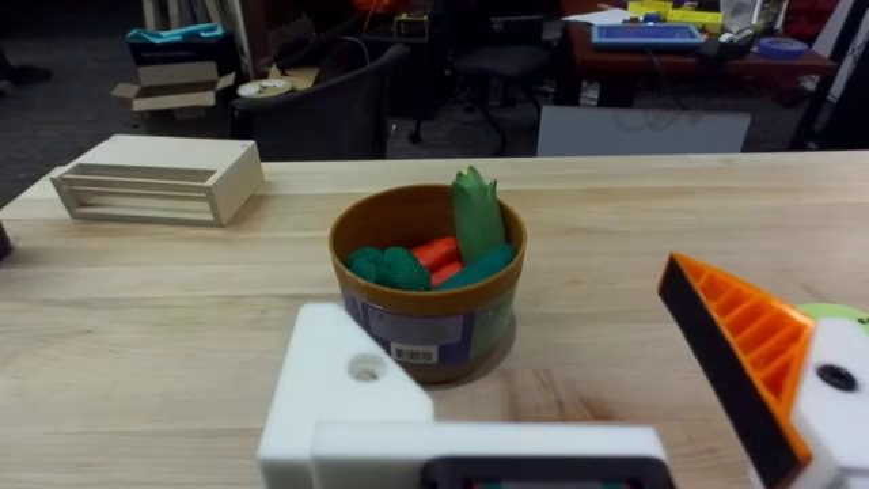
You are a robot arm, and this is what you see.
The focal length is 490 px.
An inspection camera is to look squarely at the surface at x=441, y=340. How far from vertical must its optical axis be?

86°.

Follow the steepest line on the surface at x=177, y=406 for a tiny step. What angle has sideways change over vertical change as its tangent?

90°.

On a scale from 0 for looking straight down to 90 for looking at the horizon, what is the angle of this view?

55°.

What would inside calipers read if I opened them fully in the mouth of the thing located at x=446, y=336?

13 cm.

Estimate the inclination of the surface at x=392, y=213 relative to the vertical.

3°.

